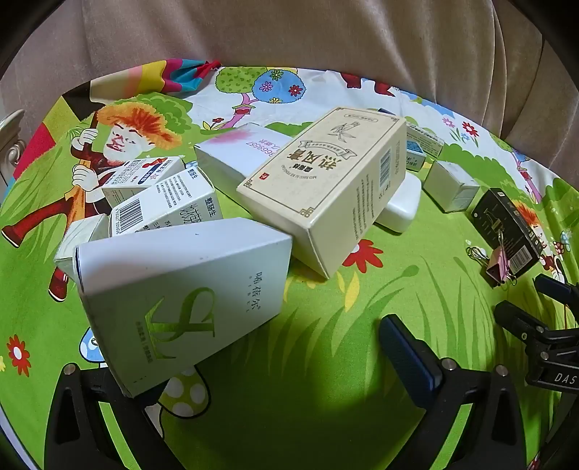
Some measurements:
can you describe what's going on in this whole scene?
a bunch of small boxes, mostly white and cream, are scattered over a bright green cloth with cartoon characters, flowers and trees on it. black gripper parts poke in from the bottom and right edges, and a plain brownish curtain hangs at the back.
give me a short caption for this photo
assorted boxes on a colorful cartoon cloth
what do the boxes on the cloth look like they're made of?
thin cardboard
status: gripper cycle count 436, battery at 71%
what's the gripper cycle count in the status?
436
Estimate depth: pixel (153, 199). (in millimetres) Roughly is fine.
116 millimetres
